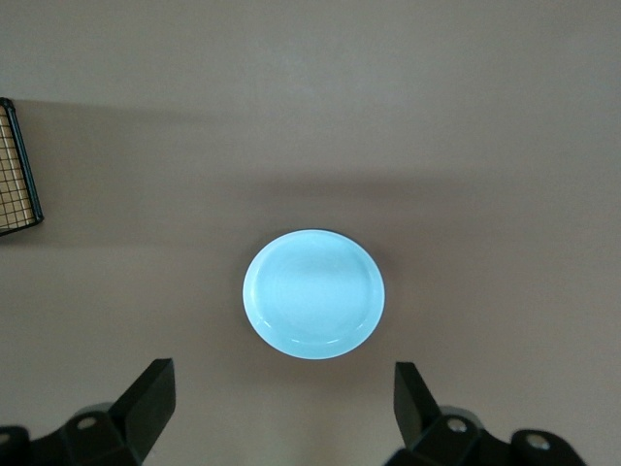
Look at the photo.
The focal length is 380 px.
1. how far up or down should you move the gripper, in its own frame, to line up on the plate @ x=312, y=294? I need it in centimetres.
Shift 6.1 centimetres down.
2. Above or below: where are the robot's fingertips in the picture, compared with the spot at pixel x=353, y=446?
The robot's fingertips appear above the spot at pixel x=353, y=446 in the picture.
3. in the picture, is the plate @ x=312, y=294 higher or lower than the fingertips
The plate @ x=312, y=294 is higher in the picture.
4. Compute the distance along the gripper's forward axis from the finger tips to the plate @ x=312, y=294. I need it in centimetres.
That'd be 34.0 centimetres.
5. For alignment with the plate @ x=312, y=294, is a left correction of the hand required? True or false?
false
